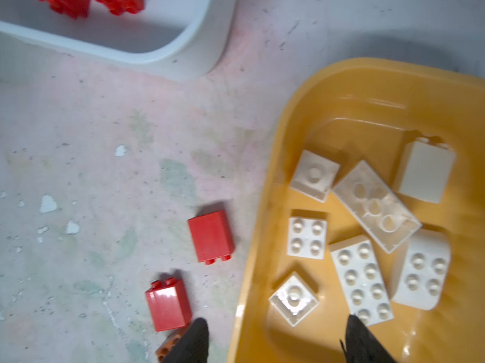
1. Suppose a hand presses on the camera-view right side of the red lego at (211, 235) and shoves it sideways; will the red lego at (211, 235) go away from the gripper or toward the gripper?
away from the gripper
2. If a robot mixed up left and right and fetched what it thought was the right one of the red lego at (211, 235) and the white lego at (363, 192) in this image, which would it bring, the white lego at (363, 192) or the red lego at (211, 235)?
the red lego
